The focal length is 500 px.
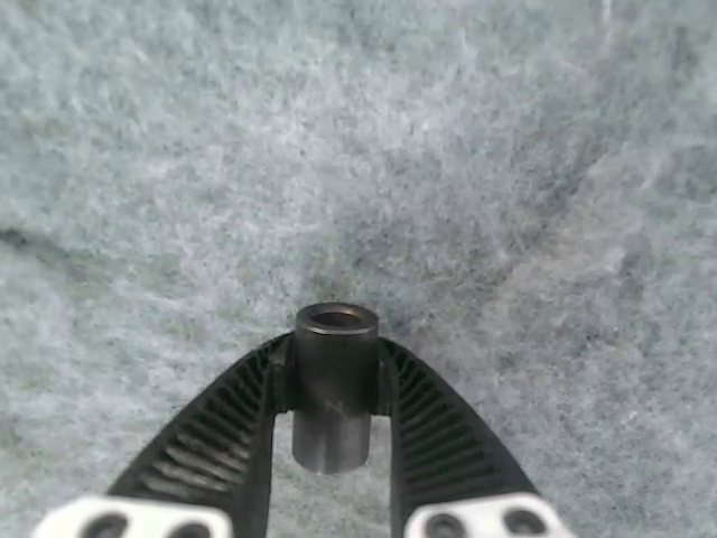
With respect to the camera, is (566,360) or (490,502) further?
(566,360)

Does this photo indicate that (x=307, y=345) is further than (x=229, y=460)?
Yes

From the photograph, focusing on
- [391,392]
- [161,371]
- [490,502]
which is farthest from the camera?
[161,371]

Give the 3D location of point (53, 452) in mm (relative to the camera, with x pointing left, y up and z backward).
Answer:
(84, -48, -134)

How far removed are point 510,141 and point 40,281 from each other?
116 mm

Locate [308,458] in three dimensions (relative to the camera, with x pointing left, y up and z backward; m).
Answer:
(0.014, -0.043, -0.115)

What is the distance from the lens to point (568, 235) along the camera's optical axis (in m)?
0.122

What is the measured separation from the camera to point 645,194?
0.120m

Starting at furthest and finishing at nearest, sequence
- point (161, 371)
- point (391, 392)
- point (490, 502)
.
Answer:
point (161, 371) → point (391, 392) → point (490, 502)

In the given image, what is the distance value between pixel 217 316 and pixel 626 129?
0.106 metres

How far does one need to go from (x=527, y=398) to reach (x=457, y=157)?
6.6 centimetres

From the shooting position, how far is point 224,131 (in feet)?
0.374

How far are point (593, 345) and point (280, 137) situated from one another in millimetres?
94

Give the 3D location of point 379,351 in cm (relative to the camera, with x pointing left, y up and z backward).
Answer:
(-0.2, -1.9, -11.5)

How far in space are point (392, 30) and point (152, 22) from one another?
0.051 metres

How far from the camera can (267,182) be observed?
11.7cm

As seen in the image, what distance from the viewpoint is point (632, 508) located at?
0.145m

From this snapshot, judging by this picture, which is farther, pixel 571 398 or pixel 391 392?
pixel 571 398

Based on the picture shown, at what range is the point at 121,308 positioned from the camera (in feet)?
0.408

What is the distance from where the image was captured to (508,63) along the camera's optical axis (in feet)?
0.366

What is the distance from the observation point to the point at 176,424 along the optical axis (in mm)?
91

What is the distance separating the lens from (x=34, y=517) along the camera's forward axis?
138 mm

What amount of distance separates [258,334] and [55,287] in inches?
1.94
